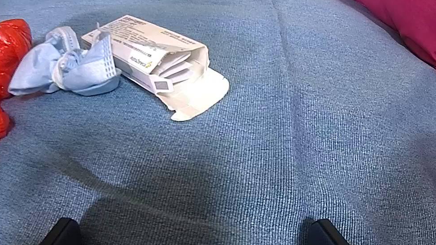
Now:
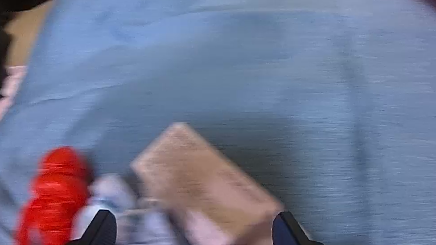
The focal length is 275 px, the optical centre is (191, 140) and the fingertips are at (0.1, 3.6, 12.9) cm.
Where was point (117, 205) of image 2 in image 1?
[60, 48]
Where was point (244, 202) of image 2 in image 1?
[179, 43]
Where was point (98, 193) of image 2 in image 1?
[42, 43]
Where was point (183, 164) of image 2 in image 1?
[128, 27]
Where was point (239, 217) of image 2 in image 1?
[172, 47]
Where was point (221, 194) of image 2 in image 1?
[158, 39]
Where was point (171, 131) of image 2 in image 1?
[120, 18]
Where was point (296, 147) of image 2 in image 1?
[221, 44]
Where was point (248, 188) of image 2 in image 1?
[183, 38]
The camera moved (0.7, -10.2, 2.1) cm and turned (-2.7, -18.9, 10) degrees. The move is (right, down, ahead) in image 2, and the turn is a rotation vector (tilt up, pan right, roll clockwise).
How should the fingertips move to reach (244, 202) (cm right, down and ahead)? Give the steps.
Match in image 1: (179, 43)
Lens distortion: small
Without the rotation = (179, 43) rotated by (2.7, 18.9, -10) degrees = (253, 20)
Disparity in y = 20 - 202 = -182 px
Pixels from centre = 20 - 140 = -120 px
Depth = (focal length × move down - pixels from centre × move ahead) / disparity = (275 × (-10.2) - (-120) × 2.1) / (-182) = (-2805 - (-252)) / (-182) = -2553 / (-182) = 14.0 cm
Right of the camera = (x - centre x) × depth / focal length = (244 - 191) × 14.0 / 275 = 2.7 cm
Down from the camera = (y - centre y) × depth / focal length = (202 - 140) × 14.0 / 275 = 3.2 cm
From the fingertips = (right, down, depth) - fingertips = (2.7, 3.2, 14.0) - (0.1, 3.6, 12.9) = (2.6, -0.4, 1.1) cm
Between the fingers? maybe
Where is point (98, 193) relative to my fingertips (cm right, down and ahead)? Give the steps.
Match in image 1: (42, 43)
Lens distortion: too large to triangulate
Depth by eye ≈ 16.7 cm
Right of the camera ≈ -6.0 cm
Down from the camera ≈ 3.4 cm
From the fingertips = (right, down, depth) - fingertips = (-6.0, 3.4, 16.7) - (0.1, 3.6, 12.9) = (-6.1, -0.2, 3.8) cm
Between the fingers? no
